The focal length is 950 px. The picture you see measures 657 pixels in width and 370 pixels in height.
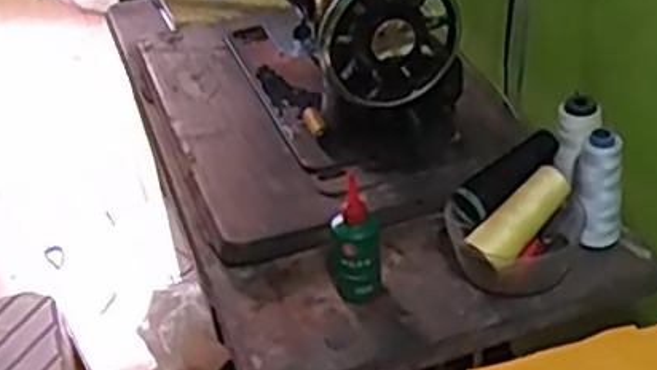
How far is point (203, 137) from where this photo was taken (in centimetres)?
108.3

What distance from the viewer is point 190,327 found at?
1.834 m

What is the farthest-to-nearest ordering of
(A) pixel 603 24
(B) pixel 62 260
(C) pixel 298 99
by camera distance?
1. (B) pixel 62 260
2. (C) pixel 298 99
3. (A) pixel 603 24

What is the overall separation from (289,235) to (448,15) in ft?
0.875

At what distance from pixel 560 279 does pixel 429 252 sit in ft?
0.430

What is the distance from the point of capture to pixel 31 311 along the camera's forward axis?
141.2cm

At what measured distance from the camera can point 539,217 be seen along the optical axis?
84.4 cm

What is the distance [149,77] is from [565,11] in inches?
22.08

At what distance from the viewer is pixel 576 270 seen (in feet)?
2.825

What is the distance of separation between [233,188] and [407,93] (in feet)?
0.735

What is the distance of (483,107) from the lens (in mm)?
1124

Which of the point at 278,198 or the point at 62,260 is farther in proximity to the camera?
the point at 62,260

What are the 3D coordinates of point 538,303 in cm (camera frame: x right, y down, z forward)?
(18.9, 10.7, 84.7)

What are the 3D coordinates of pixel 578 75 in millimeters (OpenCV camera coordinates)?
(273, -119, 1017)

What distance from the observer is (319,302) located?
0.852 meters

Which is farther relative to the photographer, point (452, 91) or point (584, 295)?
point (452, 91)

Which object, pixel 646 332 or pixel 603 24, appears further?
pixel 603 24

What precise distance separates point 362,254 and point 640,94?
32.3 cm

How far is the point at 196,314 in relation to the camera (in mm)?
1842

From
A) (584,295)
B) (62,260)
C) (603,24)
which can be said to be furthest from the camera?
(62,260)

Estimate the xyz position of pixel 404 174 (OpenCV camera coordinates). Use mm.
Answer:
(79, -11, 978)

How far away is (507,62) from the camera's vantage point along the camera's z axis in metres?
1.107

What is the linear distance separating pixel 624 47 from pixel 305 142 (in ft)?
1.187
